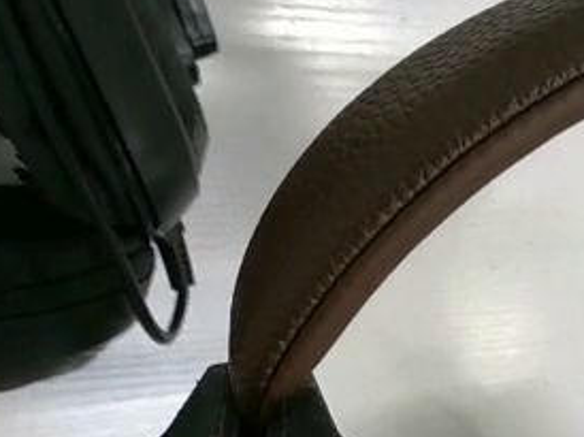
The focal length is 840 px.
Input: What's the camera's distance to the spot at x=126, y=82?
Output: Its depth is about 17.8 centimeters.
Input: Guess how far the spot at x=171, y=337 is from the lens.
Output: It's roughly 21.5 centimeters from the lens.
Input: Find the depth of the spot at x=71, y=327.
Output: Depth: 18.5 centimeters.
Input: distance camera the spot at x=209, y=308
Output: The spot at x=209, y=308 sits about 28.3 centimeters away.
